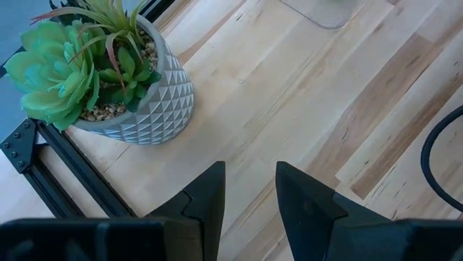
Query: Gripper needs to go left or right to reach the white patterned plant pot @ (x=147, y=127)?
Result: left
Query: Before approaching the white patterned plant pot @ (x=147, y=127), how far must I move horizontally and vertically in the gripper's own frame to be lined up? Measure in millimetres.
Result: You'd move 105 mm left and 27 mm down.
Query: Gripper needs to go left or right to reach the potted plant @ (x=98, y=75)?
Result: left
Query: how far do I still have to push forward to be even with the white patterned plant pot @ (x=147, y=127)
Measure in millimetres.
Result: 146 mm in the pointing direction.
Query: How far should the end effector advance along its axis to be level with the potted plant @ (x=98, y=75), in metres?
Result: That'd be 0.110 m.
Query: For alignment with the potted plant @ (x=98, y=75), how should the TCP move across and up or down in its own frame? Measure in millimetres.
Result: Shift 127 mm left and 33 mm up.
